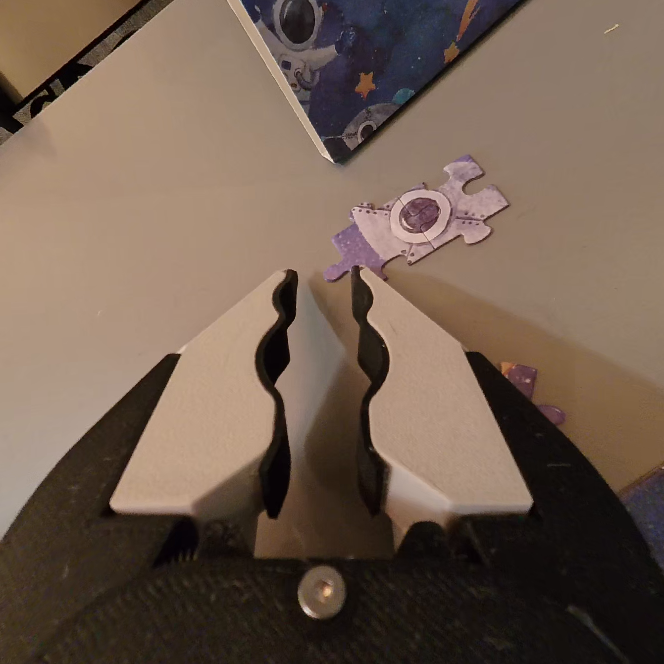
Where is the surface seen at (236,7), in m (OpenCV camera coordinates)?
(-0.029, -0.100, 0.119)

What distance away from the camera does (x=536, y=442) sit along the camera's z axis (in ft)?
0.25

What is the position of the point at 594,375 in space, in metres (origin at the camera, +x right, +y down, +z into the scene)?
(0.084, 0.014, 0.129)

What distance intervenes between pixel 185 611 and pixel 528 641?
40 mm

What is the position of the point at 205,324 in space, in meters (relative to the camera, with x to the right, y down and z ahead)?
(-0.053, -0.004, 0.168)

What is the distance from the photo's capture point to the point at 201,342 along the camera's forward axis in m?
0.10

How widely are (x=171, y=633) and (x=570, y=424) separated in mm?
124

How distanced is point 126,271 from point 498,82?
179 millimetres

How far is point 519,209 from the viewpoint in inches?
5.73

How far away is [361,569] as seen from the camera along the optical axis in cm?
5.3

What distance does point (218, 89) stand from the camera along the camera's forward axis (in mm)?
192

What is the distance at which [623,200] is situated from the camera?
13.7cm

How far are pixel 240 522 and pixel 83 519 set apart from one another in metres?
0.02

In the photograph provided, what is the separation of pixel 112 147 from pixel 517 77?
7.56 inches

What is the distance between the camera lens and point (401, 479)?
70 millimetres

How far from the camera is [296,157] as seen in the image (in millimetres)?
173

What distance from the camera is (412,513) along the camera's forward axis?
0.07 m
